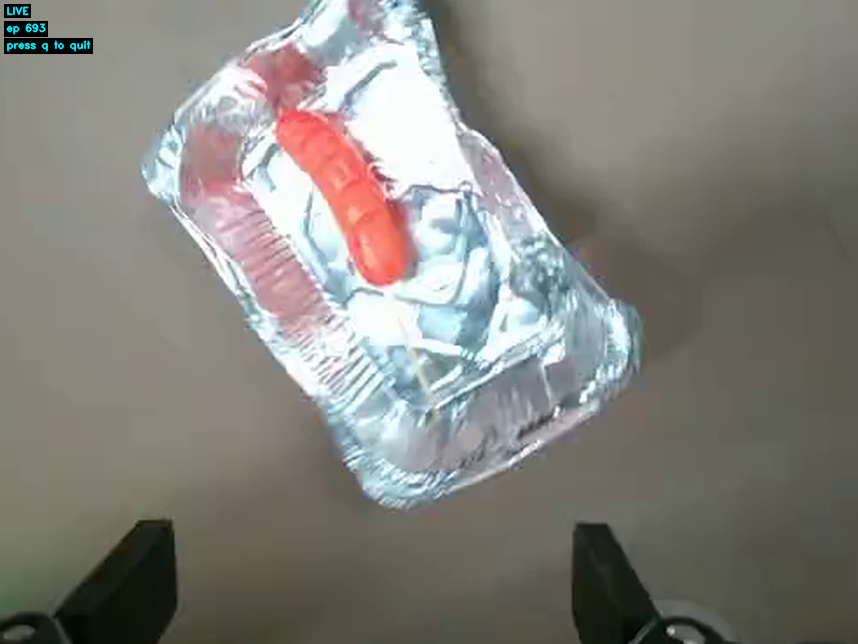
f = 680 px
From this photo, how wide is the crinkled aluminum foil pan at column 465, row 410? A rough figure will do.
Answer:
I'd estimate 15cm.
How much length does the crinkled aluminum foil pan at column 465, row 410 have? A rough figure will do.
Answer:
About 23cm, I think.
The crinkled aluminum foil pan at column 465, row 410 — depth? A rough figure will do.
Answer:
About 35cm.
